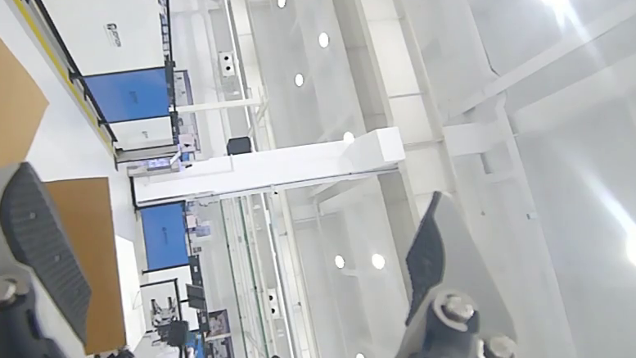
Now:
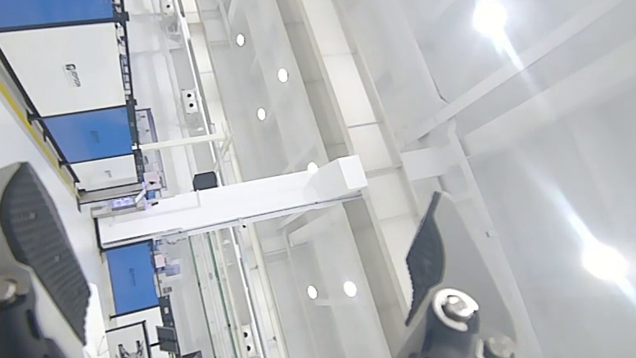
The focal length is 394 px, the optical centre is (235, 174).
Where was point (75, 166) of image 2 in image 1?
[114, 126]
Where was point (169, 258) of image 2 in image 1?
[200, 219]
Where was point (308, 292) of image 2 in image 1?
[335, 261]
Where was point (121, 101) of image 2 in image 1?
[159, 62]
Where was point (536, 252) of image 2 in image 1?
[579, 238]
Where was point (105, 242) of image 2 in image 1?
[139, 200]
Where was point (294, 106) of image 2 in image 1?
[334, 73]
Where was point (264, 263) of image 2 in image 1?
[294, 230]
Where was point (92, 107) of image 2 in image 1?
[131, 68]
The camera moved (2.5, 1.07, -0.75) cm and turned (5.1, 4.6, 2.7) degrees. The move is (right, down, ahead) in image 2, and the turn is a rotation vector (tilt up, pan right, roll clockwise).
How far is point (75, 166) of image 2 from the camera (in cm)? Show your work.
Same point in image 1: (114, 126)
Lens distortion: small
Corrected for the turn = (114, 126) rotated by (-5.1, -4.6, -2.7) degrees = (78, 167)
Disparity in x = 78 - 75 = 3 px, too small to triangulate
Depth by eye ≈ 501.4 cm
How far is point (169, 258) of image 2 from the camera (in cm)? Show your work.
Same point in image 1: (200, 219)
Lens distortion: small
Corrected for the turn = (200, 219) rotated by (-5.1, -4.6, -2.7) degrees = (170, 258)
Disparity in x = 170 - 169 = 1 px, too small to triangulate
Depth by eye ≈ 758.8 cm
